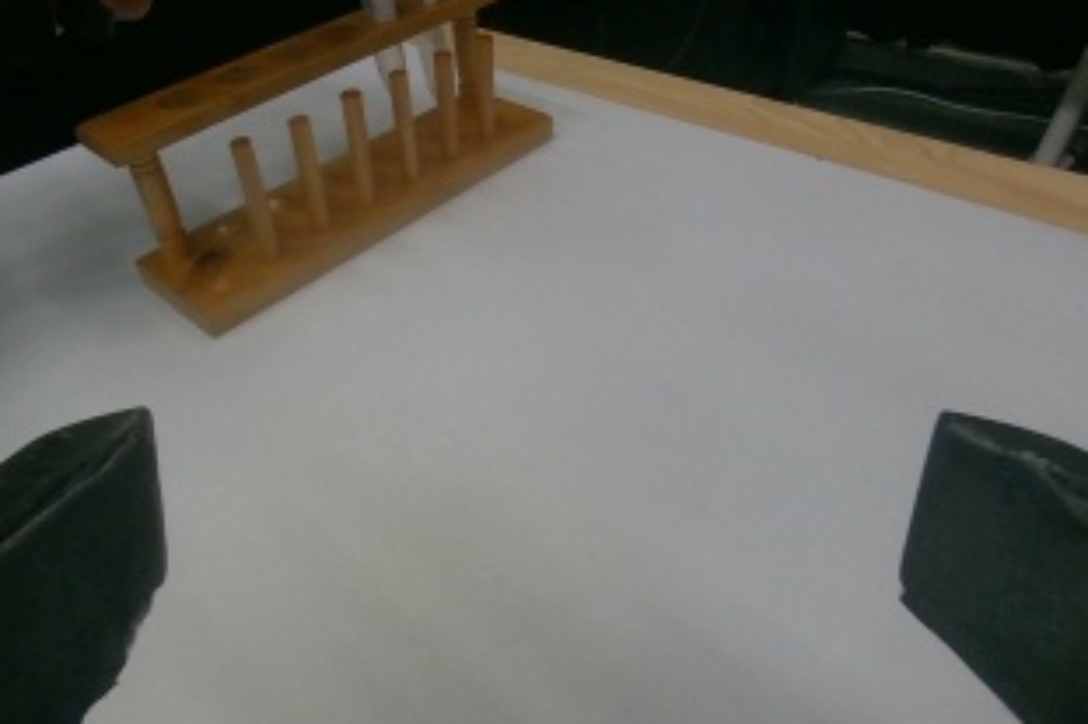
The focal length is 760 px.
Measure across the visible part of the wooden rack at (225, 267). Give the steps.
Actual size ≈ 19.7 cm
Opposite edges: (155, 226), (492, 71)
Size in pixels = √((492 − 155)² + (226 − 71)²) = 371 px
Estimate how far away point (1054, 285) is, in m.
0.323
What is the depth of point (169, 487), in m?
0.286
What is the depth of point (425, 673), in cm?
22.5
